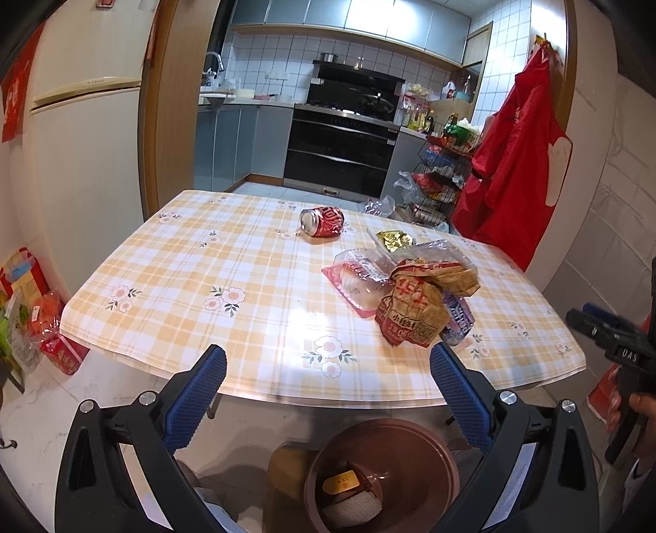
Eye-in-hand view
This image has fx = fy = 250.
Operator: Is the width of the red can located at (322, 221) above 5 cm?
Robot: Yes
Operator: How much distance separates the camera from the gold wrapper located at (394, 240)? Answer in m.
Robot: Roughly 0.618 m
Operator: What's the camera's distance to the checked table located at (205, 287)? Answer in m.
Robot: Roughly 0.388 m
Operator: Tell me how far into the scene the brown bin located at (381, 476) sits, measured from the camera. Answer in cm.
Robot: Roughly 42.4 cm
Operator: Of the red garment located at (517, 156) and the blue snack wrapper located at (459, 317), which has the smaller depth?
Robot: The blue snack wrapper
